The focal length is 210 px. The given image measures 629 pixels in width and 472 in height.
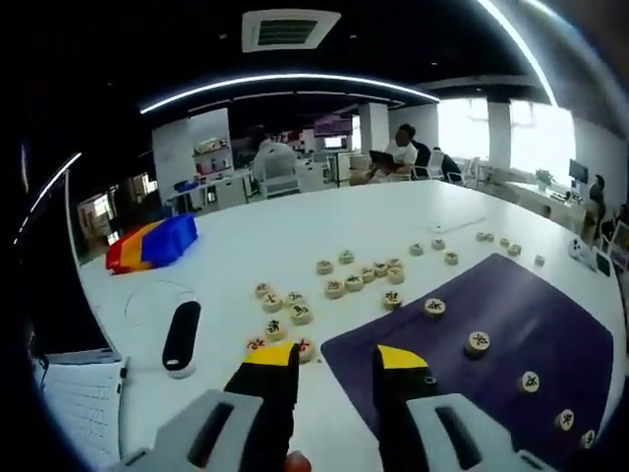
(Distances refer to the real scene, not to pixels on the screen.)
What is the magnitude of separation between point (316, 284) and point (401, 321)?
132mm

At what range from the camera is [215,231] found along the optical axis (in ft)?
1.803

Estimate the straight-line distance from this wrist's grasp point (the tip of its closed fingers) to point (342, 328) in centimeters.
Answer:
10.5

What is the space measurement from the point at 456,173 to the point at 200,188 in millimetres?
4395

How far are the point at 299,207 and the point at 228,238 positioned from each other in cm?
26.9

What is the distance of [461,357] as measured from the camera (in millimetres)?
162

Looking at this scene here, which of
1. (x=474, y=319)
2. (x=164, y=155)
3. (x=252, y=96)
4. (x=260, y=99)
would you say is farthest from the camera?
(x=260, y=99)

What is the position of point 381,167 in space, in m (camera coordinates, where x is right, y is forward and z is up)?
(0.583, 2.130, 0.954)

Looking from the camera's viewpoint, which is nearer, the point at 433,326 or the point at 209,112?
the point at 433,326

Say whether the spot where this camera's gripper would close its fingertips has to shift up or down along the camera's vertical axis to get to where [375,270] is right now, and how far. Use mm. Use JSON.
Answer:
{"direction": "up", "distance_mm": 24}

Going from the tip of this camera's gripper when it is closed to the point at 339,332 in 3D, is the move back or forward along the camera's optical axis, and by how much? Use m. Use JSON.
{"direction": "forward", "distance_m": 0.093}

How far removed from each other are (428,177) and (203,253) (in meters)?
3.569

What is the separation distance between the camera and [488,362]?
145 mm

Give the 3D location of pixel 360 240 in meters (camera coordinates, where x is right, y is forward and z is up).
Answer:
(0.063, 0.423, 0.026)

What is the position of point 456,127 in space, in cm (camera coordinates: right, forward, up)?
(319.2, 377.9, 316.4)

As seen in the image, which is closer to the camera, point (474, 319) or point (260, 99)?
point (474, 319)

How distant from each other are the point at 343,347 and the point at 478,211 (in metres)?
0.670

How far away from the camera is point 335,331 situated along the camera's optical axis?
219 millimetres

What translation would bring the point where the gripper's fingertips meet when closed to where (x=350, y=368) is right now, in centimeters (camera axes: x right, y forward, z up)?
(2.2, 5.1, -5.9)

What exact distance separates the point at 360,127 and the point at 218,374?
709.7 cm

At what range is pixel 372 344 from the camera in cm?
19.9

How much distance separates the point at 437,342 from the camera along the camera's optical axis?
0.186 meters

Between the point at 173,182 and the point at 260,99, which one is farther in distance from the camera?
the point at 260,99

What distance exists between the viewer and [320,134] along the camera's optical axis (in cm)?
280.3

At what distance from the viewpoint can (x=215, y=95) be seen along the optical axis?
2938mm

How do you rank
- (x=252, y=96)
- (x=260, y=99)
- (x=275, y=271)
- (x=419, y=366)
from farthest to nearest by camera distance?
(x=260, y=99)
(x=252, y=96)
(x=275, y=271)
(x=419, y=366)

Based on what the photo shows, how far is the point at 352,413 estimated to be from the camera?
0.436 feet
